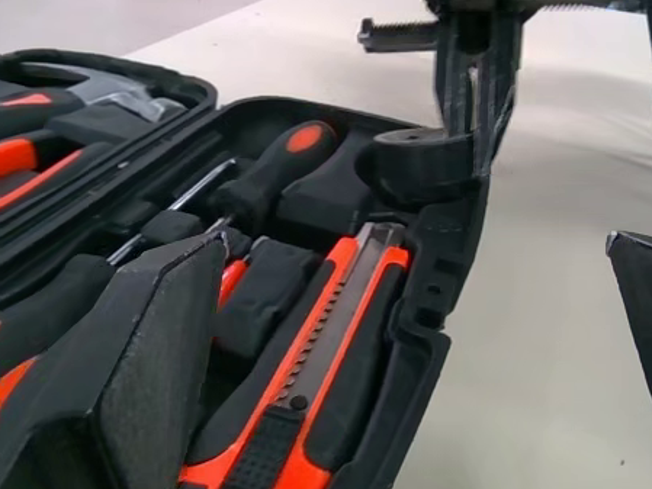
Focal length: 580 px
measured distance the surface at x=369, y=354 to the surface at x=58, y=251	4.4 in
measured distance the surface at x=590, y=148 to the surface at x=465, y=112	5.9 in
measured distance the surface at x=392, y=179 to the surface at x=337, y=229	1.4 in
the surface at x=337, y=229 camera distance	9.0 in
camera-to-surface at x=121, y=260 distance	8.1 in
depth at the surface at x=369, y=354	6.8 in
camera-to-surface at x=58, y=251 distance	7.9 in
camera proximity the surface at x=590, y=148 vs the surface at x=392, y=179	the surface at x=392, y=179
